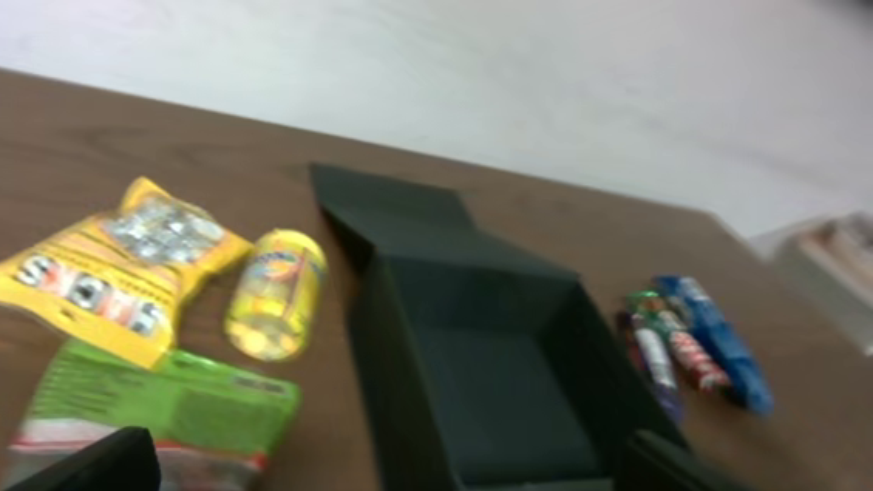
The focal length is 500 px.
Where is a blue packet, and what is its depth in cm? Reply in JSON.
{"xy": [713, 332], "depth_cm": 55.9}
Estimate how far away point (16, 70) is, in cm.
51.1
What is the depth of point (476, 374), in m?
0.427
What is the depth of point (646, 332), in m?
0.525
